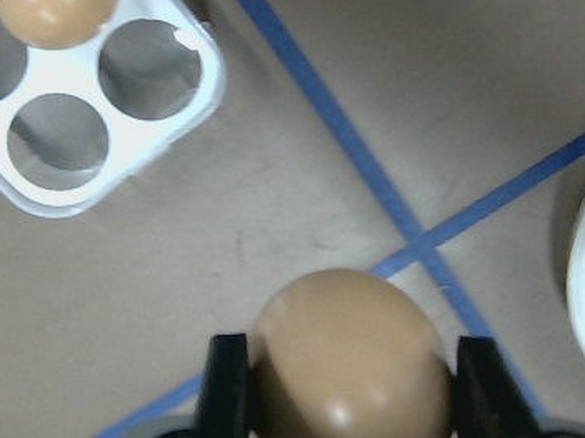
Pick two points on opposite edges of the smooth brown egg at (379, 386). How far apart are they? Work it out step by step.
True size: about 3.6 cm
Opposite edges: (255, 393), (450, 383)
Apparent size = sqrt((450 - 255)^2 + (393 - 383)^2) = 195 px
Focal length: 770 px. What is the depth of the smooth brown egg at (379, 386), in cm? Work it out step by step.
Depth = focal length * true size / apparent size = 770 * 3.6 / 195 = 14.2 cm
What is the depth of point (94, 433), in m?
0.387
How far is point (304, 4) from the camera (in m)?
0.317
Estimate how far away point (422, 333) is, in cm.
14.4
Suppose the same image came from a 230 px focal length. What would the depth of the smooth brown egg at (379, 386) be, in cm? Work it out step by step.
Depth = focal length * true size / apparent size = 230 * 3.6 / 195 = 4.2 cm
